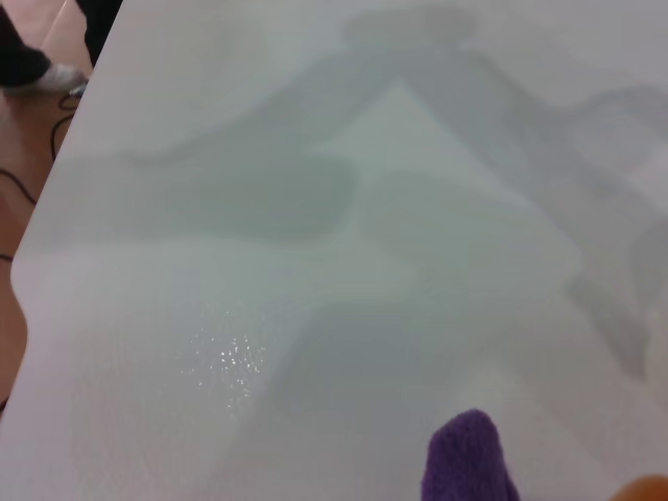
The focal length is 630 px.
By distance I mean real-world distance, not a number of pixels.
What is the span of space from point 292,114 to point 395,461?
0.241 m

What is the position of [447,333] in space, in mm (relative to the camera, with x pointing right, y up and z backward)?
(49, -37, -290)

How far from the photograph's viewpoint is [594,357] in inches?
10.93

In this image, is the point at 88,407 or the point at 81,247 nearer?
the point at 88,407

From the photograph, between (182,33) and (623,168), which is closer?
(623,168)

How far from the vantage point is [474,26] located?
47.3 centimetres

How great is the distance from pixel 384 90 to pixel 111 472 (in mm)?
286

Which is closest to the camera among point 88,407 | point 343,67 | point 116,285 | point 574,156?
point 88,407

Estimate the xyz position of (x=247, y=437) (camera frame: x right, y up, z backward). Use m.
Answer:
(-0.038, -0.077, -0.262)

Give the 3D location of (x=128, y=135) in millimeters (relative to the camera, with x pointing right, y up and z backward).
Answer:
(-135, 75, -405)

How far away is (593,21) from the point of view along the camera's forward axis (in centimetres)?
46.8

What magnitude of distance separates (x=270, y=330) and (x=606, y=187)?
0.199 meters

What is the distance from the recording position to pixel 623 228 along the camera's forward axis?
1.077 ft

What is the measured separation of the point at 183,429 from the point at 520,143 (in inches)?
9.82

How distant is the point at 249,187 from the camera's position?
14.40 inches

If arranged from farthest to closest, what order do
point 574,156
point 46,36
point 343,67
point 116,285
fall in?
point 46,36 → point 343,67 → point 574,156 → point 116,285

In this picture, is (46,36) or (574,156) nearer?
(574,156)

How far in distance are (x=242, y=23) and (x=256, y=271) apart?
0.257 m

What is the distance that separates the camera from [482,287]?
12.08 inches

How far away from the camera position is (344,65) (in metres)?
0.448

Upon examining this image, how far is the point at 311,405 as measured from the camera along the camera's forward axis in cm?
27.0

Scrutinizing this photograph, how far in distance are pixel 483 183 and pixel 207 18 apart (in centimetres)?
27.8

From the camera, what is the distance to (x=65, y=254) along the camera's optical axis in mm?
338
